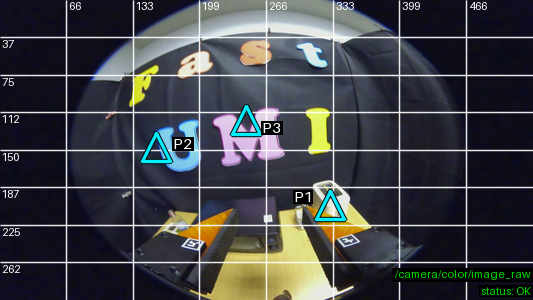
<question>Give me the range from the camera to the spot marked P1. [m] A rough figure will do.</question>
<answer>0.47 metres</answer>
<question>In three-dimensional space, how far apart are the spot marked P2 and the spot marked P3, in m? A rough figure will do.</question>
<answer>0.68 metres</answer>
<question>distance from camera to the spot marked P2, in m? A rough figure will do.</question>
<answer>0.68 metres</answer>
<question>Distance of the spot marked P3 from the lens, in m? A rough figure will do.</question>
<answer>0.73 metres</answer>
